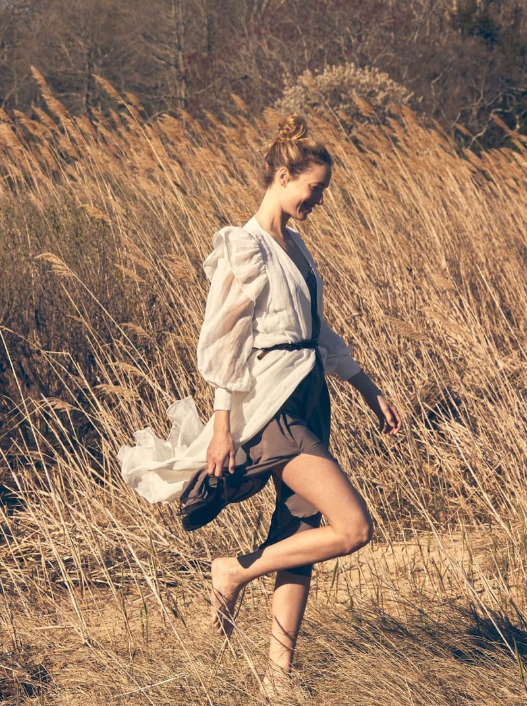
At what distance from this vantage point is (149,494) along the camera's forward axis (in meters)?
4.82

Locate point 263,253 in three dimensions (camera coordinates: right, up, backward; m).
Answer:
(0.00, 0.25, -4.51)

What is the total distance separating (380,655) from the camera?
16.1 feet

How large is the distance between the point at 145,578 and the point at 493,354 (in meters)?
2.35

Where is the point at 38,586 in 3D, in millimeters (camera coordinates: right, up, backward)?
(-796, -827, -6371)

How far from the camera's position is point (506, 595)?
5570 millimetres

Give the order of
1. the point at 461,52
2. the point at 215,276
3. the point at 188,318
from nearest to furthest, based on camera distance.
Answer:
the point at 215,276
the point at 188,318
the point at 461,52

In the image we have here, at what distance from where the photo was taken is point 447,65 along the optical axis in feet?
111

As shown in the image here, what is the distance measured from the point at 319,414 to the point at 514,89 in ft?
95.5

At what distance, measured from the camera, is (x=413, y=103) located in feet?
108

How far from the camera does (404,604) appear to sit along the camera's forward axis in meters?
5.80

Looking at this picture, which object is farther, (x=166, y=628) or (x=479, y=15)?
(x=479, y=15)

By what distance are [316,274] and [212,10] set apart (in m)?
44.1

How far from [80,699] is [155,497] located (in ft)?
2.25

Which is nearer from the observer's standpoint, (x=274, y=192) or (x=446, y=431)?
(x=274, y=192)

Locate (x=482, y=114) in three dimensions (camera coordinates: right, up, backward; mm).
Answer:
(4064, 4424, -33406)

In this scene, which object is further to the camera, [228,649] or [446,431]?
[446,431]

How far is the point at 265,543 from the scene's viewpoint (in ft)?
16.0

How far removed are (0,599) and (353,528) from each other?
6.58 ft

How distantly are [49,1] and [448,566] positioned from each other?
142ft

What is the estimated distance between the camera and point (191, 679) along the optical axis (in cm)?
500

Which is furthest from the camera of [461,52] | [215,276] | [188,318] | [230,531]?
[461,52]

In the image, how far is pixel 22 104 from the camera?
44.4m
